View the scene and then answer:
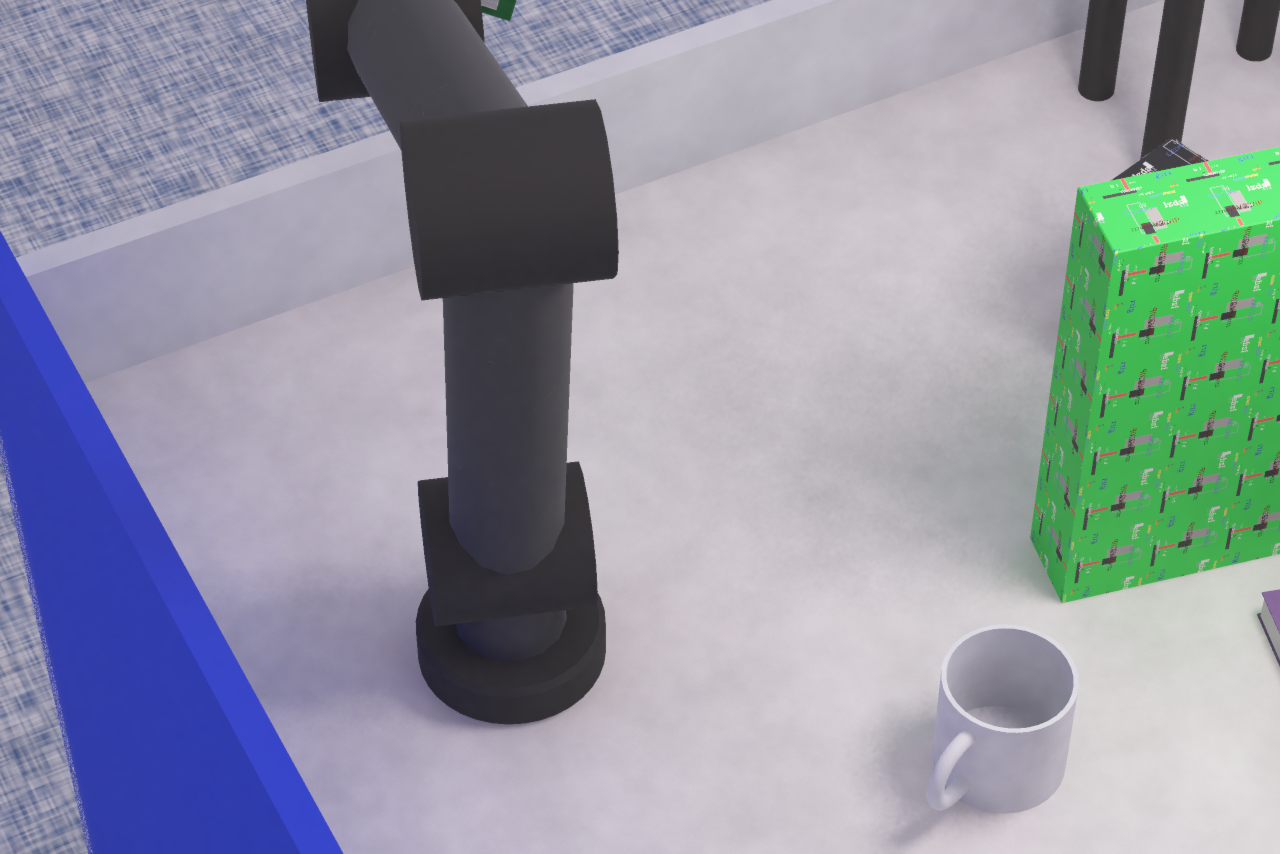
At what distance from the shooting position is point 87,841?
251.9 cm

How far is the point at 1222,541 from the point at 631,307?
1.454 ft

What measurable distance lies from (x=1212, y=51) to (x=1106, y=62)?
4.37 inches

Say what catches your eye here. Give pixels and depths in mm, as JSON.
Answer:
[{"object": "mug", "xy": [1002, 696], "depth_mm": 1962}]

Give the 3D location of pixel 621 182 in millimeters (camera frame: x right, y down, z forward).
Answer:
(-13, -174, 2280)

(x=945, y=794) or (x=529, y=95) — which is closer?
(x=945, y=794)

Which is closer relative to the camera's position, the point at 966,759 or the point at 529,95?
the point at 966,759

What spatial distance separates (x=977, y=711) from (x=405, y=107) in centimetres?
55.9

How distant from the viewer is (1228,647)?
2006 millimetres

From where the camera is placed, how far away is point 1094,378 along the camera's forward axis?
6.162 ft

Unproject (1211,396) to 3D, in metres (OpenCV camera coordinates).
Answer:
(0.342, -0.018, 1.919)

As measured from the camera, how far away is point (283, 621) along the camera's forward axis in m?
2.021

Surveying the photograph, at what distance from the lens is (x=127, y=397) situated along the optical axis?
2.152 m

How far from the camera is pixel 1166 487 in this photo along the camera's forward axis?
1.972m

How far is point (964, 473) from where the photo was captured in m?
2.105

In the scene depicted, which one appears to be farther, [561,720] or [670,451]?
[670,451]

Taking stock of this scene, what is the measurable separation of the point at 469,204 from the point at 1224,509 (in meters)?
0.663

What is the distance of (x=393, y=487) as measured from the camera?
2097 mm
